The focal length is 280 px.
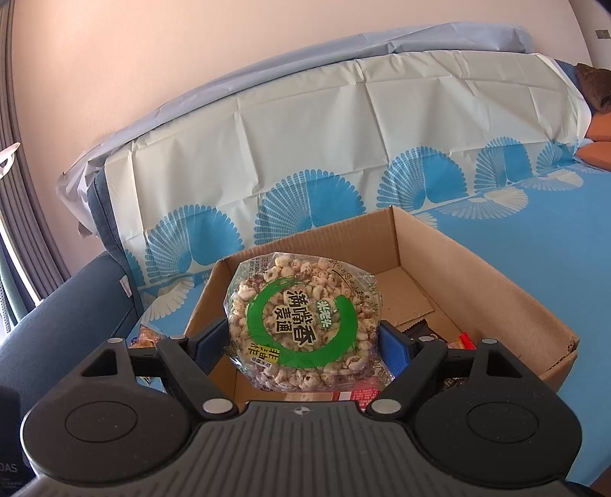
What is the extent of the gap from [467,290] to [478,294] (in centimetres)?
1.9

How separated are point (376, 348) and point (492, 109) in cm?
84.7

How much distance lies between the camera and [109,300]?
0.529m

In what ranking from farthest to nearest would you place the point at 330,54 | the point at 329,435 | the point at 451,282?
the point at 330,54 > the point at 451,282 > the point at 329,435

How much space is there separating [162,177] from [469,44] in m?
0.997

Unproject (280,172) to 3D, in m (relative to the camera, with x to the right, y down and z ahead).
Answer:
(-0.050, -0.191, 0.635)

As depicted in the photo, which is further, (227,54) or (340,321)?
(227,54)

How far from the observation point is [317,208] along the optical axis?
0.654 m

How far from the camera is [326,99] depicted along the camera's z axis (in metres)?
0.612

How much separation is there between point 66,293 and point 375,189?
74.2cm

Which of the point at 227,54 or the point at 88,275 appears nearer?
the point at 88,275

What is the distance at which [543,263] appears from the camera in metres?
0.342

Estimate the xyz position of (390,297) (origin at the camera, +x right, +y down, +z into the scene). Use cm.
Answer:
(12.2, 5.7, 37.6)

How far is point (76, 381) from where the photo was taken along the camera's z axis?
2.12 inches

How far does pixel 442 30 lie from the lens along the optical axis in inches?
24.19

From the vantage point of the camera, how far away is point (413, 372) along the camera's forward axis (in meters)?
0.071

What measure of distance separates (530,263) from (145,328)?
2.205ft

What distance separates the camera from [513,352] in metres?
0.173

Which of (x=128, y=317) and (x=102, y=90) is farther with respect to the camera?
(x=102, y=90)

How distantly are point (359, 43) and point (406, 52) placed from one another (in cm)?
13.8

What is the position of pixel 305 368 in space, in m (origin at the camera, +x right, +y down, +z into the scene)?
(0.001, 0.047, 0.113)

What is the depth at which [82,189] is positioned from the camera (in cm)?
63.4

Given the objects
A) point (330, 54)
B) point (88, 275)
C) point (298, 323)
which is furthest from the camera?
point (330, 54)
